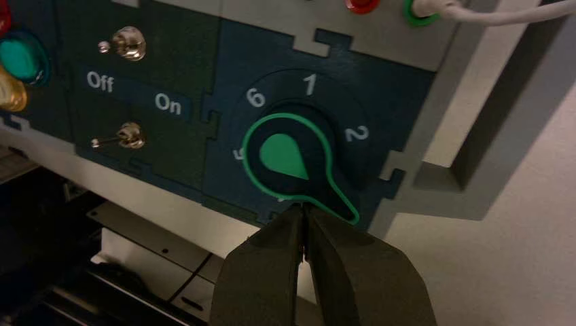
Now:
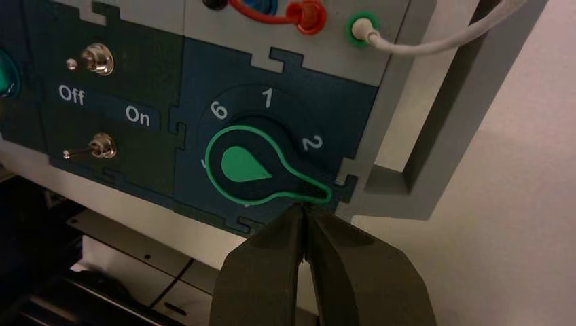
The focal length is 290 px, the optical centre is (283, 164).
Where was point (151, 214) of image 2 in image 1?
[173, 208]
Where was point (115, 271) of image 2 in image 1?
[134, 264]
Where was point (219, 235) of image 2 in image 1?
[241, 230]
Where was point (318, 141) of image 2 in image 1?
[364, 132]
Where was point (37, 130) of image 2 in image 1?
[64, 119]
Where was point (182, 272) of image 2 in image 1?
[199, 267]
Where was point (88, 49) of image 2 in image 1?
[120, 32]
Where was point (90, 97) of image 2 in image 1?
[119, 84]
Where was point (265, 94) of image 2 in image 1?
[306, 80]
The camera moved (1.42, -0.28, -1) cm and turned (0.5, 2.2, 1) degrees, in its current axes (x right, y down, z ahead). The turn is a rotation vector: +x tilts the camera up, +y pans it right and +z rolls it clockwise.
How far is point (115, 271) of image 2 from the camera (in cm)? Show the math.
Same point in image 1: (134, 264)
Lens distortion: small
Without the rotation = (134, 264) rotated by (-0.5, -2.2, -1) degrees = (121, 272)
Shift in x = 121 - 115 = 6 px, too small to triangulate
Estimated depth ≈ 49.5 cm
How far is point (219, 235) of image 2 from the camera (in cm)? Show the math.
Same point in image 1: (241, 230)
Lens distortion: small
Without the rotation = (241, 230) rotated by (-0.5, -2.2, -1) degrees = (231, 234)
Shift in x = 231 - 219 = 12 px
Pixels from centre = 231 - 283 = -52 px
Depth = (focal length × move right - pixels from centre × move ahead) / shift = (290 × 1.42 - (-52) × (-1)) / 12 = (411.8 - 52) / 12 = 359.8 / 12 = 30.0 cm
